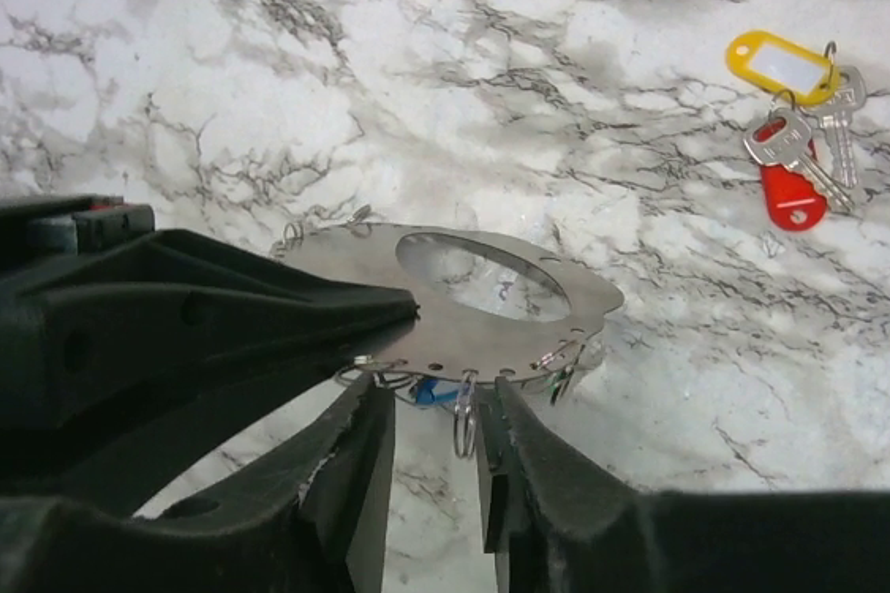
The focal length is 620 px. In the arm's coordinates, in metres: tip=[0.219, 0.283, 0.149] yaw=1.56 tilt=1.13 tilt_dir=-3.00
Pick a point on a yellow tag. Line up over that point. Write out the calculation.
Yellow tag: at (762, 57)
Going straight down, the gripper lands at: (469, 401)
Gap right in the picture ≈ 0.106 m
Gap up in the picture ≈ 0.154 m
Picture right, in the arm's axes = (cos(yaw), sin(yaw)) = (cos(1.56), sin(1.56)) = (0.011, 1.000)
Picture up, in the arm's axes = (-sin(yaw), cos(yaw)) = (-1.000, 0.011)
Move = gap right × picture right + gap up × picture up = 0.106 × (0.011, 1.000) + 0.154 × (-1.000, 0.011) = (-0.153, 0.108) m
Goal = tip + move = (0.219, 0.283) + (-0.153, 0.108) = (0.066, 0.391) m
Distance to move = √((-0.153)² + 0.108²) = 0.187 m
Lined up before the move (within 0.02 m)? 0.187 ≥ 0.02, so no
